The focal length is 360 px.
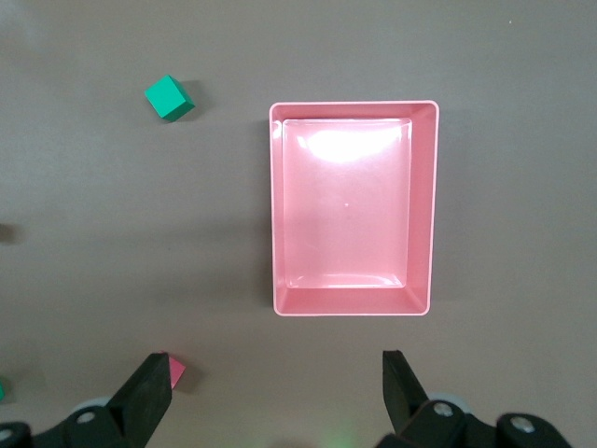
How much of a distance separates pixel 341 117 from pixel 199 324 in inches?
18.16

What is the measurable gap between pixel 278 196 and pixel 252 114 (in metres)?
0.15

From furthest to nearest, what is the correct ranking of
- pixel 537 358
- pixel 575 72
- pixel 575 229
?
pixel 537 358, pixel 575 229, pixel 575 72

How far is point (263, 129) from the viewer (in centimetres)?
62.0

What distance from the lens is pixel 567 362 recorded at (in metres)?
0.68

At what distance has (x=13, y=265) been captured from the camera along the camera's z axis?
68.1 centimetres

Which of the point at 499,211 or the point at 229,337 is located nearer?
the point at 499,211

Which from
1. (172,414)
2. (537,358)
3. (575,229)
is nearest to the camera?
(575,229)

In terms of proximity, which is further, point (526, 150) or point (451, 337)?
point (451, 337)

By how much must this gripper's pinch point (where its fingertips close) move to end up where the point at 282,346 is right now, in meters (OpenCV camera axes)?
(-0.025, 0.173, 0.528)

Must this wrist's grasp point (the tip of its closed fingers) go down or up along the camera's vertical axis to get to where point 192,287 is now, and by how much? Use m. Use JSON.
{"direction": "down", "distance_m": 0.056}

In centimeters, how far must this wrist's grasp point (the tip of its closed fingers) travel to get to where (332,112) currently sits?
46.9

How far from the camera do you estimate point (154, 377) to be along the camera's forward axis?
133mm

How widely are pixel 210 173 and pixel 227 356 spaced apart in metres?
0.35

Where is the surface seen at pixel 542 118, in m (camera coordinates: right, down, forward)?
(0.405, -0.180, 0.599)

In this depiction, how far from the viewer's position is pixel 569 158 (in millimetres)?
609

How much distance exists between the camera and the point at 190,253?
664 mm

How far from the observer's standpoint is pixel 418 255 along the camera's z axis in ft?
1.94

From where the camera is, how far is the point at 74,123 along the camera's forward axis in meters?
0.63

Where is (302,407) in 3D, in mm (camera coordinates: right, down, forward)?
(4, 361, 713)

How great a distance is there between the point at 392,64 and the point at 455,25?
4.57 inches

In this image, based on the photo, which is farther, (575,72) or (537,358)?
(537,358)

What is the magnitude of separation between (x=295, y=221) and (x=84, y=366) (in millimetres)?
517

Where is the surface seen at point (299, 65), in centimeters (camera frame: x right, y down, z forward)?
(-0.2, -26.6, 59.9)

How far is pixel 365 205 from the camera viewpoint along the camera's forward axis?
24.98 inches

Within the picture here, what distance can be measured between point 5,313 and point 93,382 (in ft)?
0.71

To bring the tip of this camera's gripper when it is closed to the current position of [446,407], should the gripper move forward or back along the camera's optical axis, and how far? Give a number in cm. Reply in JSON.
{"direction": "back", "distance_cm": 6.1}
